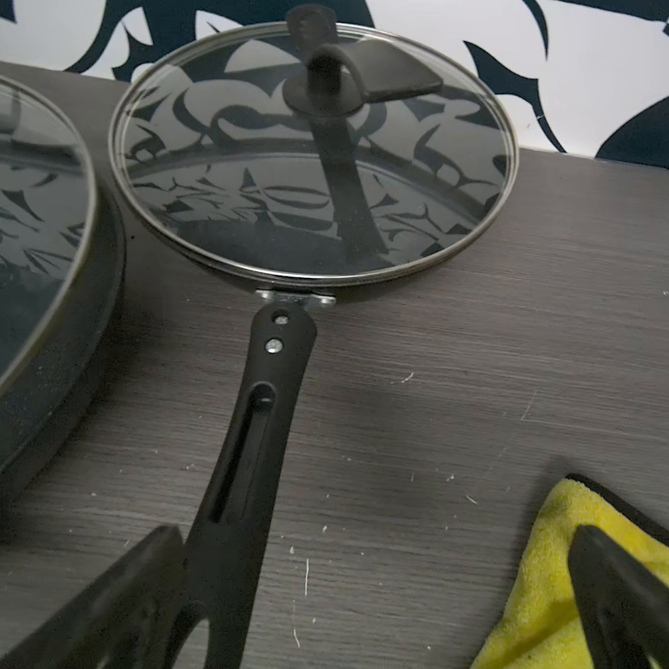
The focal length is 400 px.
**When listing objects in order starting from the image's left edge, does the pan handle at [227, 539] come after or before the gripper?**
before

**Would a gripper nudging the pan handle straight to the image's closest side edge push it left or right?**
left

